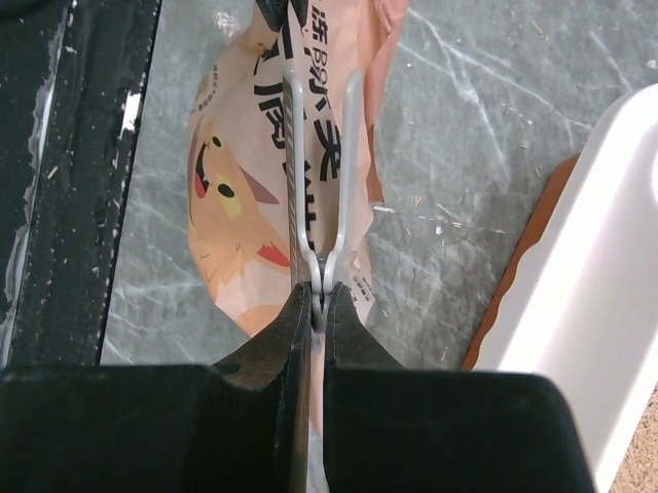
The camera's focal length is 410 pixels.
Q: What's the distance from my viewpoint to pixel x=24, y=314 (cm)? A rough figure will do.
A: 30
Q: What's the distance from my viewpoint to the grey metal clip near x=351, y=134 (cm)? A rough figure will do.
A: 13
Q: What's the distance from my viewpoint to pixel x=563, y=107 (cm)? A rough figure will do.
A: 36
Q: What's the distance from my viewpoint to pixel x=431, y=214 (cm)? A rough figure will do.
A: 35
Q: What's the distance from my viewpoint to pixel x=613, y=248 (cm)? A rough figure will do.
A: 23
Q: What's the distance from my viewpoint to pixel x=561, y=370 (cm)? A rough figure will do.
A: 23
